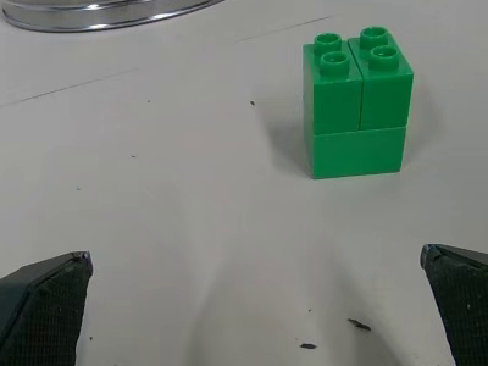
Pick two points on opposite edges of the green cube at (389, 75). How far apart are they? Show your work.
Real size ≈ 1.6 cm
Edge pixels: (363, 80), (412, 72)
Size in pixels = √((412 − 363)² + (80 − 72)²) = 50 px
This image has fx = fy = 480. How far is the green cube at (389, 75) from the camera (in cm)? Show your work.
Depth = focal length × real size ÷ size in pixels = 480 × 1.6 ÷ 50 = 15.4 cm
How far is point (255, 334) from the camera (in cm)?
12.9
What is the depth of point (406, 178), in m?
0.171
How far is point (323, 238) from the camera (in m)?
0.154
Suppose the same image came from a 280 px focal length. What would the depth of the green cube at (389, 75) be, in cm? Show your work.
Depth = focal length × real size ÷ size in pixels = 280 × 1.6 ÷ 50 = 9.0 cm
